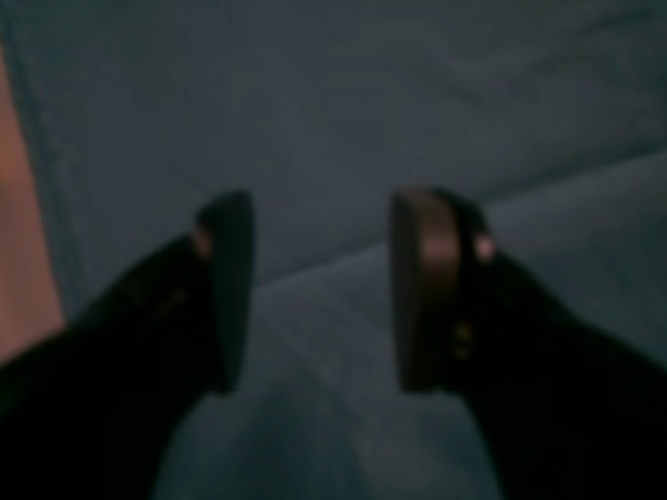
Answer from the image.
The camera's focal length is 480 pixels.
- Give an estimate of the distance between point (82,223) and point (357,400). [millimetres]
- 203 millimetres
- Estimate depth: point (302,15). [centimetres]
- 20.9 centimetres
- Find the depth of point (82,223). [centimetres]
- 29.5 centimetres
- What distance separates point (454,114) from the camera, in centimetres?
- 17.8 centimetres
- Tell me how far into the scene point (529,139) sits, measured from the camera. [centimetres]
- 16.5 centimetres
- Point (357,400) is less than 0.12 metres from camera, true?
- no
